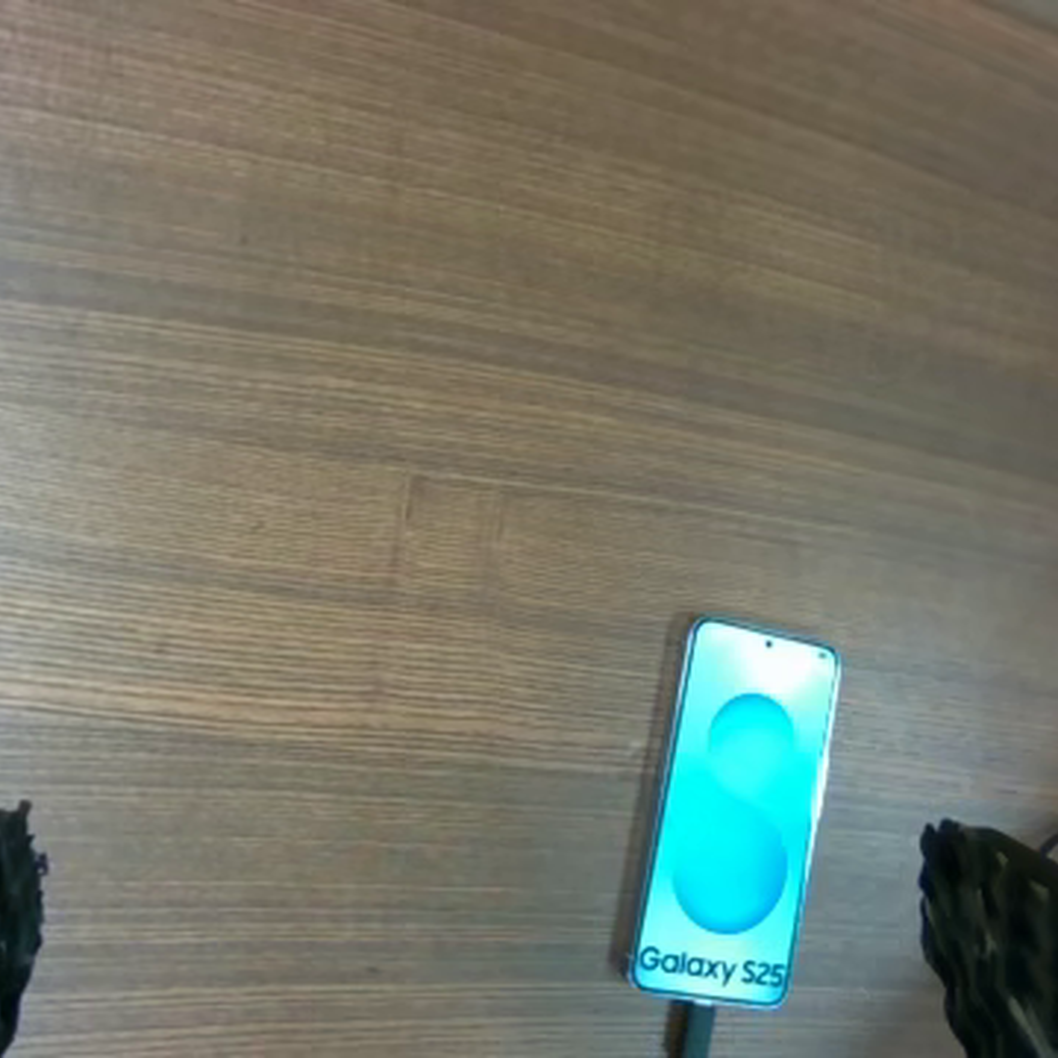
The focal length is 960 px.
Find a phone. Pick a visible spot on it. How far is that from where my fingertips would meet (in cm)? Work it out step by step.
Where the fingertips would meet: pixel (491, 869), depth ≈ 9.5 cm
Phone: pixel (756, 689), depth ≈ 38.9 cm
Forward = object depth − fingertip depth = 38.9 − 9.5 = 29.4 cm
Right of the fingertips ≈ 10.5 cm
Down from the fingertips ≈ 3.0 cm
Straight-line distance = √(forward² + right² + down²) = √(29.4² + 10.5² + 3.0²) = 31.4 cm
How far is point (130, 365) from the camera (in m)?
0.336
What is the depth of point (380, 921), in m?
0.343
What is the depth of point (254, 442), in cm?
34.6
